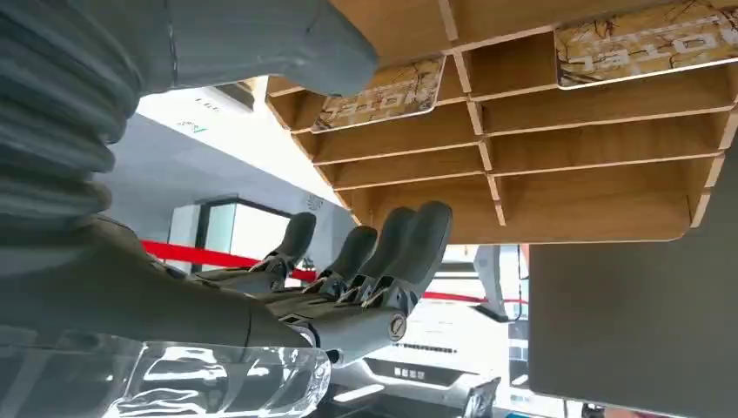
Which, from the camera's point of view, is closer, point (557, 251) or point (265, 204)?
point (557, 251)

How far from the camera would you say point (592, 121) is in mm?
165

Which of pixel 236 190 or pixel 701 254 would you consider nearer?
pixel 701 254

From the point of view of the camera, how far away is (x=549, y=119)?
0.568 ft

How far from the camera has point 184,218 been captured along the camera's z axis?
153.51 inches

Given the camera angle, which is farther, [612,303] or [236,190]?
[236,190]

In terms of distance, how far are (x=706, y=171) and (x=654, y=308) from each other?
12.0 cm

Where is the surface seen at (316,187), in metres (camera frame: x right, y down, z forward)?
(-0.087, -0.040, 0.620)

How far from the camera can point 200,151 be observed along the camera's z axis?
250.2 centimetres

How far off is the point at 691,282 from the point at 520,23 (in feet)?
0.760

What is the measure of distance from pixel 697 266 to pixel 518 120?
193 mm

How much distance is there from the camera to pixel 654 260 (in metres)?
0.271

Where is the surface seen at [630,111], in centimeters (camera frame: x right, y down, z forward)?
(11.2, -4.3, 16.0)

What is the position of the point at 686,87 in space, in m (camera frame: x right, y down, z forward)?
(0.131, -0.052, 0.154)

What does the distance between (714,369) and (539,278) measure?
0.112m

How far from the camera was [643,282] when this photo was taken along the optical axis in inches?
10.50

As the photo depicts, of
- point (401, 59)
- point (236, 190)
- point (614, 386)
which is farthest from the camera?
point (236, 190)

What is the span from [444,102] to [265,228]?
3735 millimetres

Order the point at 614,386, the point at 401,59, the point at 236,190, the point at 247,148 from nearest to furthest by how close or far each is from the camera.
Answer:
the point at 401,59, the point at 614,386, the point at 247,148, the point at 236,190

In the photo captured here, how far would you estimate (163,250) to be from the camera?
1.067m

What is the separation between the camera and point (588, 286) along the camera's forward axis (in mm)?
281

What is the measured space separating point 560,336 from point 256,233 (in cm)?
358.8

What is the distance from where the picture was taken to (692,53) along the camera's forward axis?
0.107m
